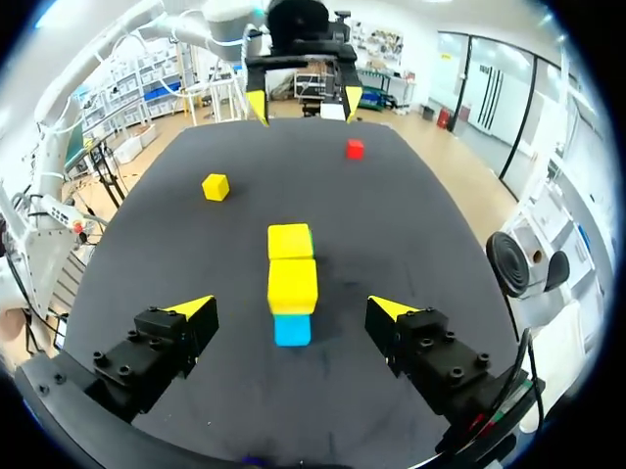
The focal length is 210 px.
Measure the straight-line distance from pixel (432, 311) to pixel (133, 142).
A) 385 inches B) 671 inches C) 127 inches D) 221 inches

C

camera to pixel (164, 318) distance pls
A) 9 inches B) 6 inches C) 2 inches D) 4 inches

C

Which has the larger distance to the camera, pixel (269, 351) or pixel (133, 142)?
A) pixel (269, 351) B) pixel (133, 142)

B

